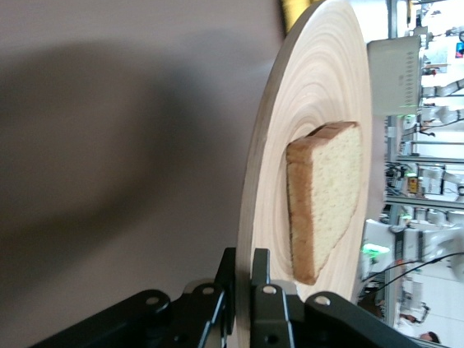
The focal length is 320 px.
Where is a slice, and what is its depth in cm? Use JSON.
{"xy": [324, 160], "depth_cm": 23.7}
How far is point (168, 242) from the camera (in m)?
0.28
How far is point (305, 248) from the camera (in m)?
0.24
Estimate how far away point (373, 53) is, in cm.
100.5
